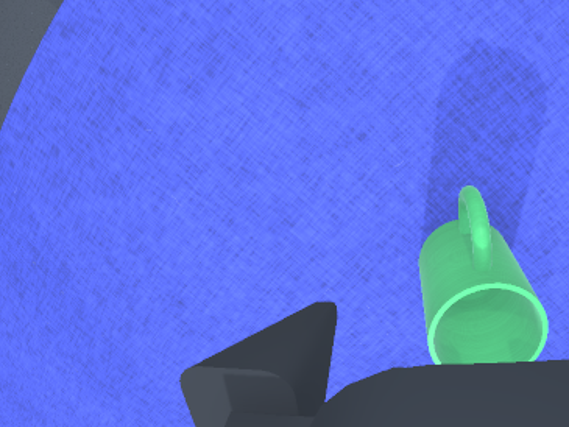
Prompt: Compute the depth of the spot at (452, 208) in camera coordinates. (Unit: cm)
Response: 29.2 cm

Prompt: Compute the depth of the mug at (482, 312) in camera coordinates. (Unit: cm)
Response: 28.5 cm

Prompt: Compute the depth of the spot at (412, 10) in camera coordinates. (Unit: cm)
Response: 25.9 cm

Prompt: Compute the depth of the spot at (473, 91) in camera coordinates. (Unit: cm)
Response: 26.5 cm

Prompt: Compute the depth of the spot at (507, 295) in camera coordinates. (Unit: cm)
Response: 27.4 cm

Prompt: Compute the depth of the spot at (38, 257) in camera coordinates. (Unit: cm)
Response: 39.0 cm

